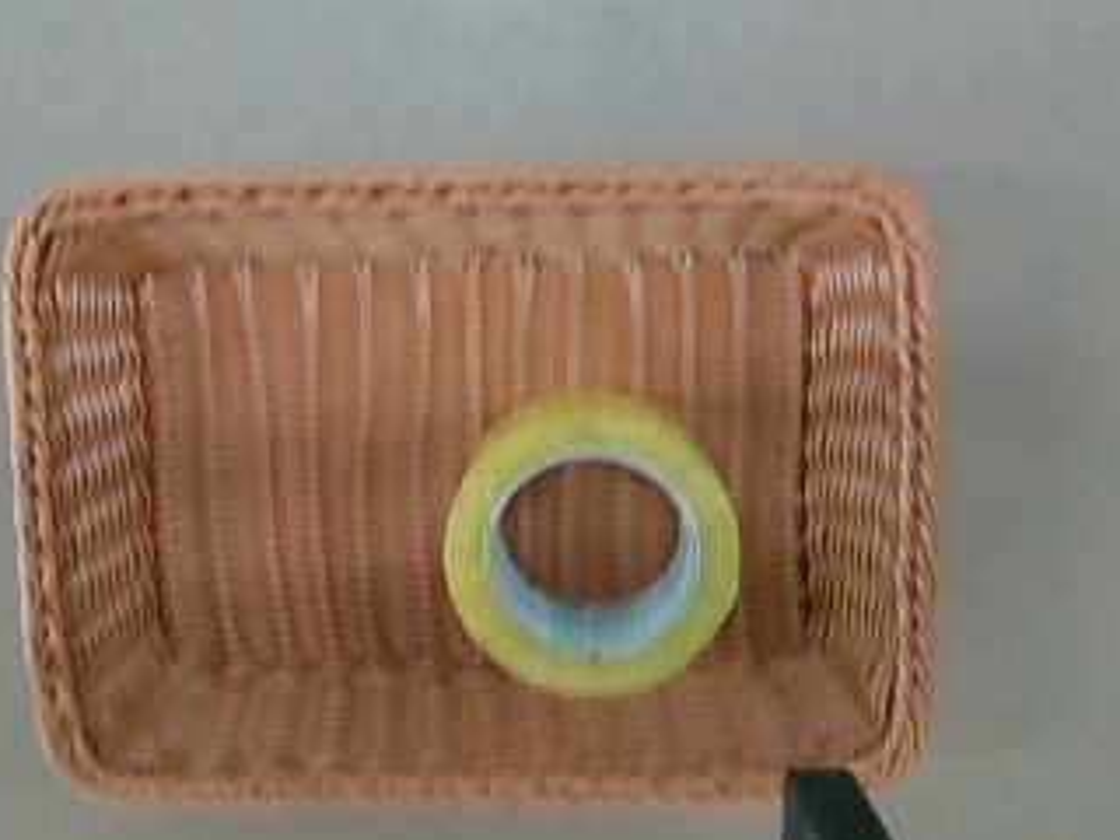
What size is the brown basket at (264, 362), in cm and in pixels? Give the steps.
Actual span ≈ 34.1 cm
Opposite edges: (17, 494), (931, 482)
Span in the image = sqrt((931 - 17)^2 + (494 - 482)^2) = 914 px
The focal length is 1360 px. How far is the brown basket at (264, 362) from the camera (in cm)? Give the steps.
Distance = focal length * actual span / span in the image = 1360 * 34.1 / 914 = 50.7 cm
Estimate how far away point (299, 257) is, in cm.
55.1
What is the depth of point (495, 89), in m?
0.550
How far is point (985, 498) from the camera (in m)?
0.564
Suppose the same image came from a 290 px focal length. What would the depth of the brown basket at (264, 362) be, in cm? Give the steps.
Distance = focal length * actual span / span in the image = 290 * 34.1 / 914 = 10.8 cm
